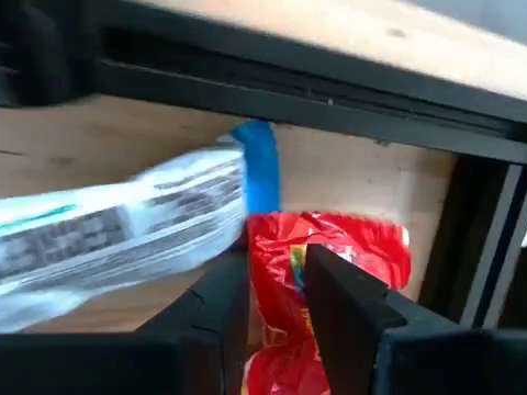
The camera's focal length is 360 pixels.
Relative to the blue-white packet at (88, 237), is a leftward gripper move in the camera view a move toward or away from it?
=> toward
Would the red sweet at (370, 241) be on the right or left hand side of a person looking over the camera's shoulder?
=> right
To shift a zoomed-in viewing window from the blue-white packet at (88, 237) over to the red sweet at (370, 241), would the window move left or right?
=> right
